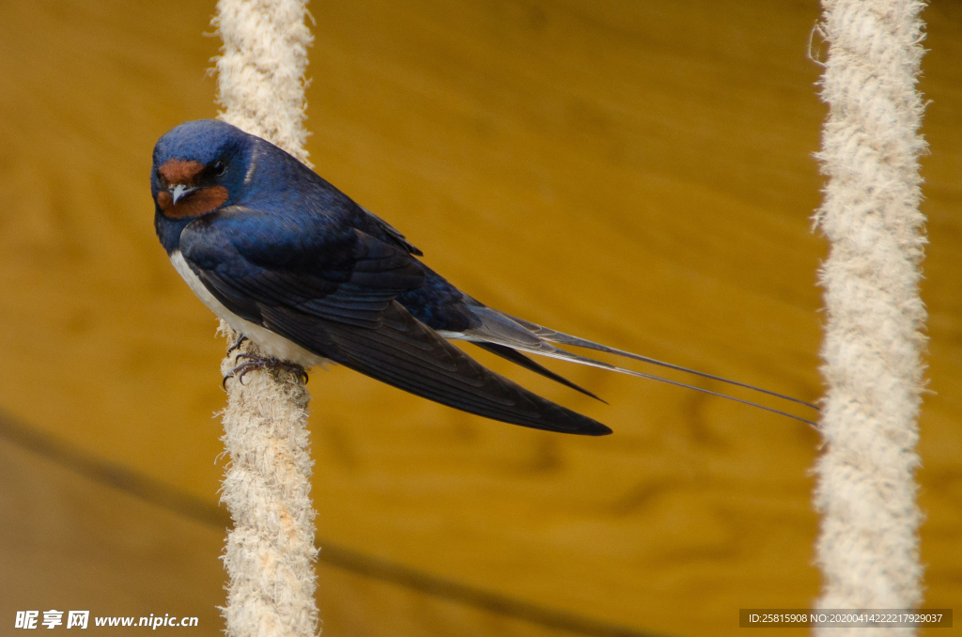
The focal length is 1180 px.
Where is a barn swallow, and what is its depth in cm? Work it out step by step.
Location: (348, 283)
Endpoints: (150, 177), (799, 418)
Apparent size = sqrt((799 - 150)^2 + (418 - 177)^2) = 692 px
Physical size ≈ 17.0 cm
Distance = focal length * physical size / apparent size = 1180 * 17.0 / 692 = 29.0 cm
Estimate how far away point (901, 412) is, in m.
0.226
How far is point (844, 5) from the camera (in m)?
0.247
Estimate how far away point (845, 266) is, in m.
0.236
